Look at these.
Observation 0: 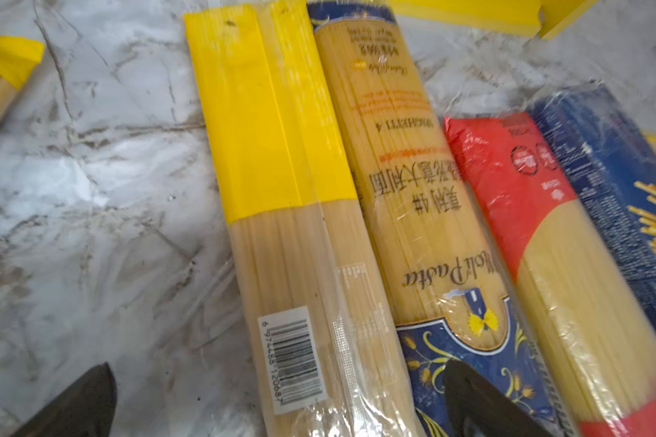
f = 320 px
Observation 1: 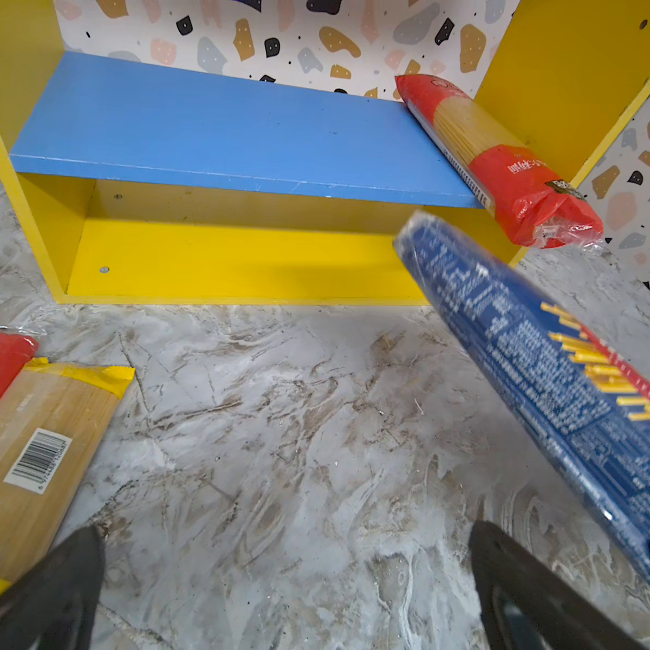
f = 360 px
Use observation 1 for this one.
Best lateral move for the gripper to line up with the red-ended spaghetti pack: right.
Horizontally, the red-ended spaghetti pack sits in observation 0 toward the right.
